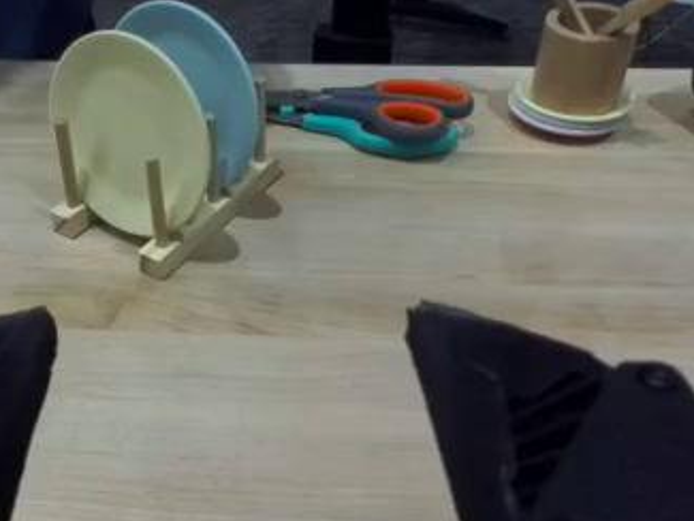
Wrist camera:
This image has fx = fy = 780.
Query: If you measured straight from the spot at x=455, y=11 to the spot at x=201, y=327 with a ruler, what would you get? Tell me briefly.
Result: The real-world distance between the spot at x=455, y=11 and the spot at x=201, y=327 is approximately 253.4 centimetres.
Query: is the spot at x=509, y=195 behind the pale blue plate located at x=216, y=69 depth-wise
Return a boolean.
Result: true
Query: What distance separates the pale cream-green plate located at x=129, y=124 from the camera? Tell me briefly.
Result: The camera is separated from the pale cream-green plate located at x=129, y=124 by 41.0 centimetres.
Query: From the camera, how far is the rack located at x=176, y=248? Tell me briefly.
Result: Looking through the camera, the rack located at x=176, y=248 is about 42.5 centimetres away.
